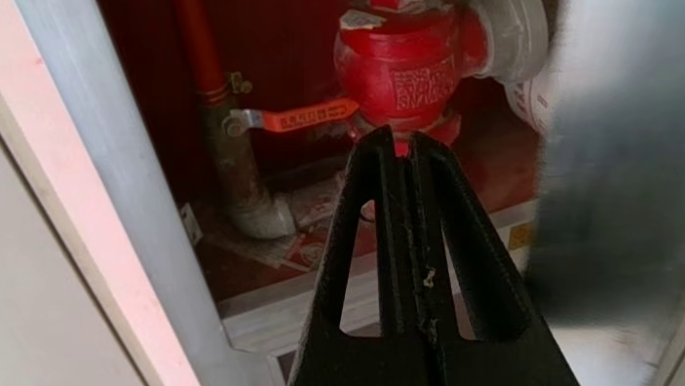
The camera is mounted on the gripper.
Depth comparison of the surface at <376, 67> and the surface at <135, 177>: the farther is the surface at <376, 67>.
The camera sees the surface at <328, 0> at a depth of 557 millimetres.
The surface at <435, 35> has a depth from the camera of 474 millimetres.
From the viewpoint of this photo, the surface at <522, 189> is 610 millimetres away.
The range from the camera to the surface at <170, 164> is 605 millimetres.
